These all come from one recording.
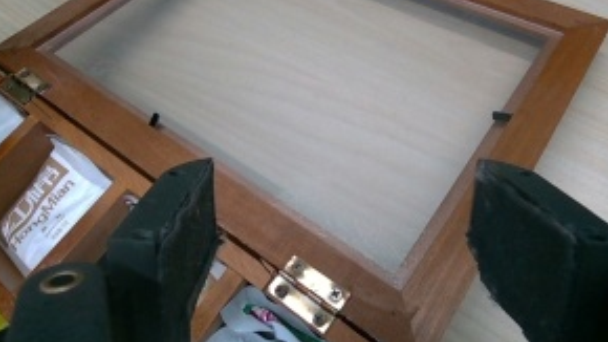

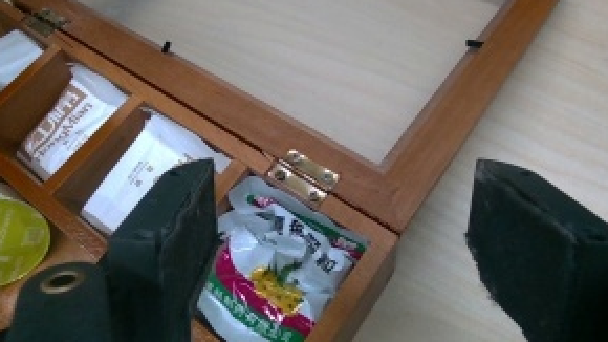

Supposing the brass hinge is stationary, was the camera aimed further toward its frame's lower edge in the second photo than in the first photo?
yes
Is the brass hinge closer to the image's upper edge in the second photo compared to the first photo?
yes
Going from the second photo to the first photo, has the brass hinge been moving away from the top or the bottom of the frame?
the top
